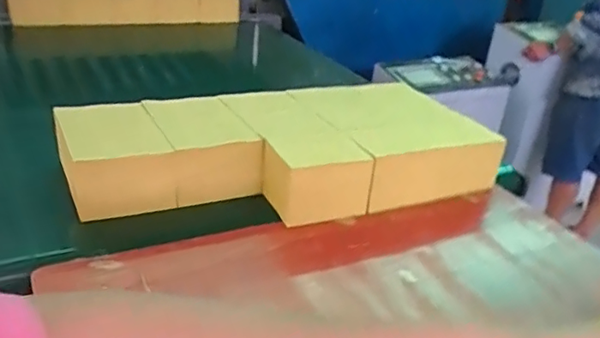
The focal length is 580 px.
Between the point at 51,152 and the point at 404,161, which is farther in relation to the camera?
the point at 51,152

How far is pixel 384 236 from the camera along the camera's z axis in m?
1.018

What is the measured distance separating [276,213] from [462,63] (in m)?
1.652

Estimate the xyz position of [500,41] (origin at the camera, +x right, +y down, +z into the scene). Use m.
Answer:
(0.858, -0.545, 2.481)

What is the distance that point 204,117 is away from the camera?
1.123m

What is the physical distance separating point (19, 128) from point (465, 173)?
35.99 inches

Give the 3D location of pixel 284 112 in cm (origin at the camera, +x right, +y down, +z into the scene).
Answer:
(-3.2, -11.4, 118.0)

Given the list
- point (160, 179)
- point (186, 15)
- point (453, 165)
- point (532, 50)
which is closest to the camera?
point (160, 179)

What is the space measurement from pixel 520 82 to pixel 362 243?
5.666ft

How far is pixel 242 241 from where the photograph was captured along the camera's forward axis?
92.7 cm

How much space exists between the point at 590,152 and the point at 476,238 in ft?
5.518

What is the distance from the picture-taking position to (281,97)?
4.000 feet

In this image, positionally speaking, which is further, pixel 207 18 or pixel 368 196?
pixel 207 18

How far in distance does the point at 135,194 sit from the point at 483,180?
67.4 centimetres

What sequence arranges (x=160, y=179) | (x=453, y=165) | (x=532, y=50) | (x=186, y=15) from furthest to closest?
1. (x=532, y=50)
2. (x=186, y=15)
3. (x=453, y=165)
4. (x=160, y=179)

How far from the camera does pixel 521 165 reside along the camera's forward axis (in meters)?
2.467

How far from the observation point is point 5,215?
98.0 centimetres

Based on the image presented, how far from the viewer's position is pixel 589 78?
7.427 feet

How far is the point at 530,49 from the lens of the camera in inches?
93.48

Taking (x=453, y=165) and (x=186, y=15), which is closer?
(x=453, y=165)

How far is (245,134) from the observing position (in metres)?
1.149

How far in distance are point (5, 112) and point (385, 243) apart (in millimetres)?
854

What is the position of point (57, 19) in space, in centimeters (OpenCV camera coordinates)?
(-80.6, -49.6, 192.2)
